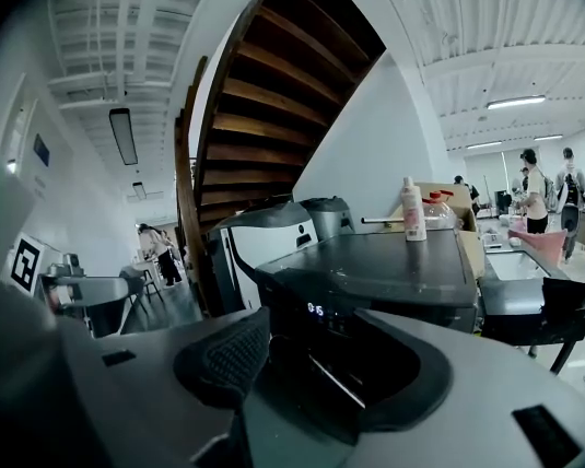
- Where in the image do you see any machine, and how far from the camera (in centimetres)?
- (393,259), 38 cm
